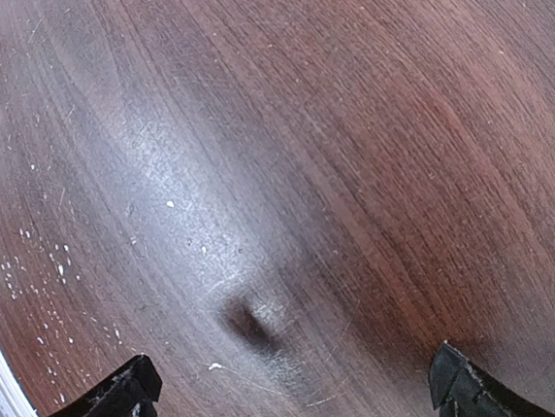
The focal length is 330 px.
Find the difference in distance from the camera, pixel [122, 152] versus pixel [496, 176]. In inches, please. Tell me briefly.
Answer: Around 1.7 inches deeper.
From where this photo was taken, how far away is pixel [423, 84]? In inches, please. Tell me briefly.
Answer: It's about 3.4 inches away.
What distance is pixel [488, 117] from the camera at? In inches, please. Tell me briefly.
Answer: I'd say 3.2 inches.
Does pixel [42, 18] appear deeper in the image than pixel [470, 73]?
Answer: Yep
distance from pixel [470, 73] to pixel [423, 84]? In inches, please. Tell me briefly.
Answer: Roughly 0.6 inches in a straight line.
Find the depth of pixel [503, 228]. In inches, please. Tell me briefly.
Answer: The depth is 3.3 inches.
